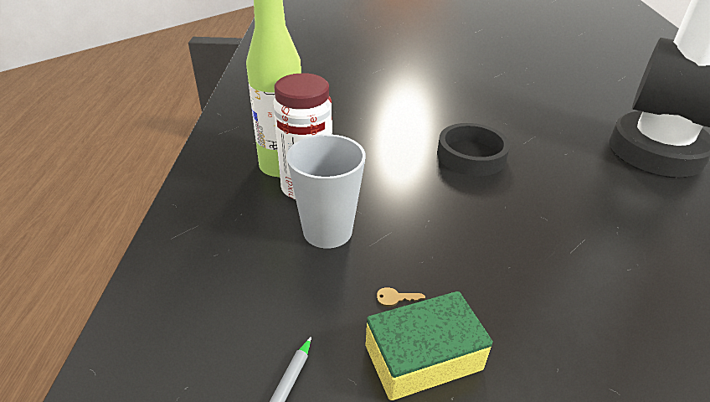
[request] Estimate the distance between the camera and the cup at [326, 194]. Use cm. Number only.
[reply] 45.8
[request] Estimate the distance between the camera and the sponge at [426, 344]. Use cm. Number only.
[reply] 38.0
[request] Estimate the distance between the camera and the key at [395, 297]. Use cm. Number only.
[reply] 46.2
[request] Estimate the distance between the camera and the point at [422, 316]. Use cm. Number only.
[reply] 40.0
